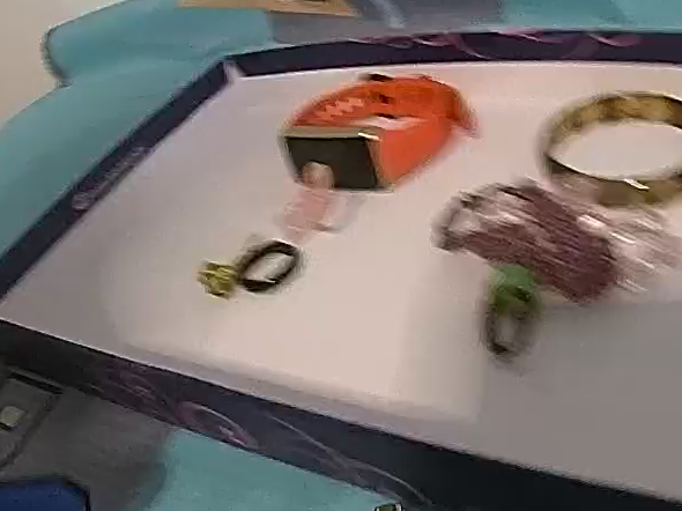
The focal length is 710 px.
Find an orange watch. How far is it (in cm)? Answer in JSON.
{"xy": [360, 145], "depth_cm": 23.9}
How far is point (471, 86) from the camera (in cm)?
27.4
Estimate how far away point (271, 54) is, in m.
0.318
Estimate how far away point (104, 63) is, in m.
0.518
